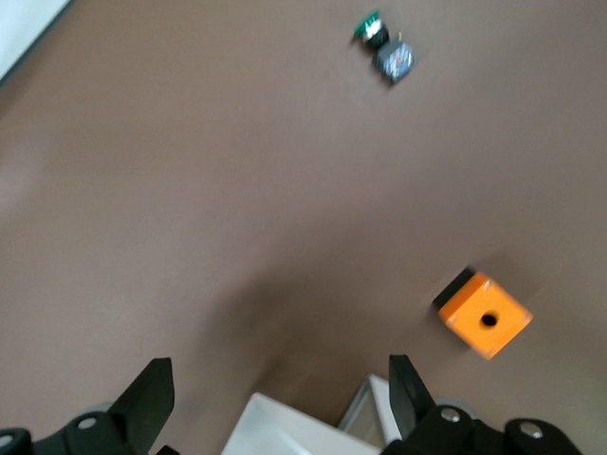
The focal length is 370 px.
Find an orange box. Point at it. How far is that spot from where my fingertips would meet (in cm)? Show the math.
Where the fingertips would meet: at (281, 362), depth ≈ 16.4 cm
Orange box: at (477, 310), depth ≈ 45.0 cm
Ahead = object depth - fingertip depth = 45.0 - 16.4 = 28.6 cm
Right of the fingertips ≈ 22.3 cm
Down from the fingertips ≈ 4.1 cm
Distance = √(ahead² + right² + down²) = √(28.6² + 22.3² + 4.1²) = 36.5 cm
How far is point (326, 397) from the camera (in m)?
0.550
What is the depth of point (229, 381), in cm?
55.4
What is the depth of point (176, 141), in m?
0.488
